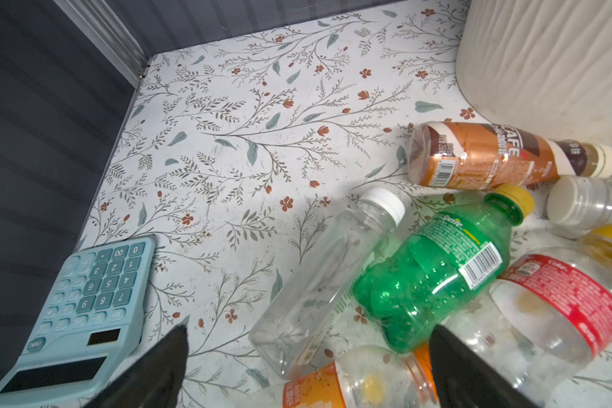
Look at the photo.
To correct an aim that landed on the green bottle near x=455, y=256 when the teal calculator was the target, which way in the image should it move, right or left?
left
Say the teal calculator is blown leftward. Does it drift toward the edge or the middle of the image?
the edge
Would the left arm have the shorter reach to the green bottle near x=455, y=256, if arms stood at the photo's left and right edges?
no
